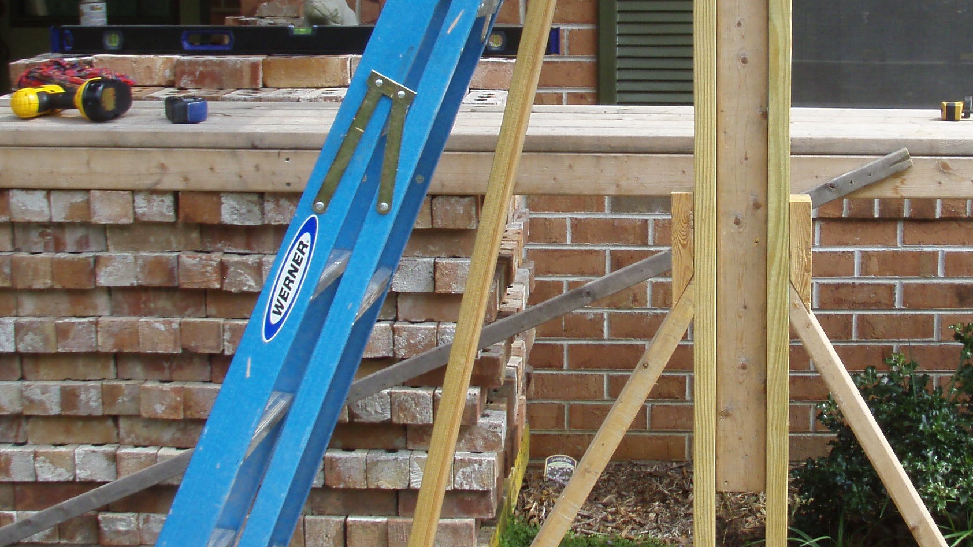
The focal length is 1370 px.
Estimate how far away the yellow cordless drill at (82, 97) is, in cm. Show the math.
Edge pixels: (10, 99), (131, 99)
Physical span: about 31.5 cm
Apparent span = 131 - 10 = 121 px
Depth = focal length * physical span / apparent span = 1370 * 31.5 / 121 = 356.7 cm
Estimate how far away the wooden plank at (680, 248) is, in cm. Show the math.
Edge pixels: (678, 192), (678, 301)
Physical span: about 23.6 cm
Apparent span = 301 - 192 = 109 px
Depth = focal length * physical span / apparent span = 1370 * 23.6 / 109 = 296.6 cm
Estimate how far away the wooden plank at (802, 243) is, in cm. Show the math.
Edge pixels: (801, 193), (801, 301)
Physical span: about 23.6 cm
Apparent span = 301 - 193 = 108 px
Depth = focal length * physical span / apparent span = 1370 * 23.6 / 108 = 299.4 cm
